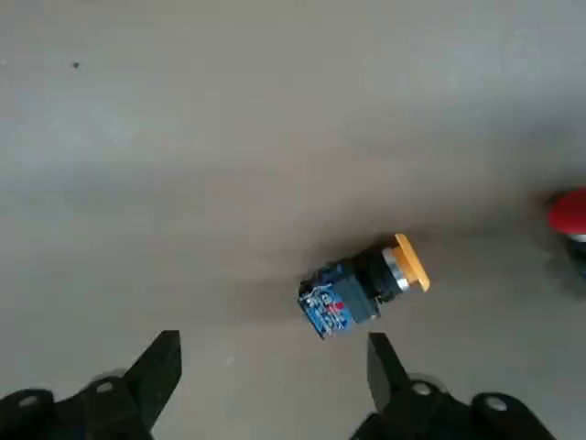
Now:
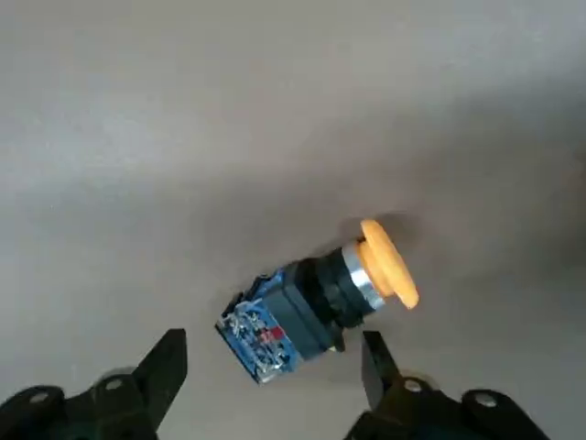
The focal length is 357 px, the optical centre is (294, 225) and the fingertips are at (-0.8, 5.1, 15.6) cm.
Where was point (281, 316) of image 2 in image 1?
[343, 295]
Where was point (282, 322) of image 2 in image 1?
[344, 299]
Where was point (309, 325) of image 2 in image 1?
[361, 301]
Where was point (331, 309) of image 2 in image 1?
[376, 291]
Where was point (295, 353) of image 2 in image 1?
[350, 319]
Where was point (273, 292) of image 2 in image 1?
[339, 280]
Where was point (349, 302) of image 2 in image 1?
[387, 286]
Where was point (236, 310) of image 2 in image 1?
[313, 291]
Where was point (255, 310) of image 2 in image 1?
[326, 291]
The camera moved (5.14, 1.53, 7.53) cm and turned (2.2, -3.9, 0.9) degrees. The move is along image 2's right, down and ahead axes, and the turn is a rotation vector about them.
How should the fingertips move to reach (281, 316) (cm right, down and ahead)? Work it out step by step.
Match in image 1: (343, 295)
Lens distortion: small
Without the rotation = (343, 295) rotated by (-2.2, 3.9, -0.9) degrees = (370, 309)
Parallax in x = 370 - 281 = 89 px
Pixels from centre = 370 - 294 = 76 px
Depth = (focal length · move right - pixels from centre · move ahead) / parallax = (357 · 5.14 - 76 · 7.53) / 89 = (1834.98 - 572.28) / 89 = 1262.7 / 89 = 14.2 cm
Right of the camera = (x - centre x) · depth / focal length = (281 - 294) · 14.2 / 357 = -0.5 cm
Down from the camera = (y - centre y) · depth / focal length = (316 - 225) · 14.2 / 357 = 3.6 cm
From the fingertips = (right, down, depth) - fingertips = (-0.5, 3.6, 14.2) - (-0.8, 5.1, 15.6) = (0.3, -1.5, -1.4) cm
Is that point where the fingertips would close? maybe
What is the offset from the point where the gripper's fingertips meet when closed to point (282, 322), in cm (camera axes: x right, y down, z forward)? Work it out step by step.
Match in image 1: (344, 299)
Lens distortion: small
Without the rotation = (344, 299) rotated by (-2.2, 3.9, -0.9) degrees = (371, 313)
Parallax in x = 371 - 282 = 89 px
Pixels from centre = 371 - 294 = 77 px
Depth = (focal length · move right - pixels from centre · move ahead) / parallax = (357 · 5.14 - 77 · 7.53) / 89 = (1834.98 - 579.81) / 89 = 1255.17 / 89 = 14.1 cm
Right of the camera = (x - centre x) · depth / focal length = (282 - 294) · 14.1 / 357 = -0.5 cm
Down from the camera = (y - centre y) · depth / focal length = (322 - 225) · 14.1 / 357 = 3.8 cm
From the fingertips = (right, down, depth) - fingertips = (-0.5, 3.8, 14.1) - (-0.8, 5.1, 15.6) = (0.3, -1.3, -1.5) cm
Is that point where the fingertips would close? maybe
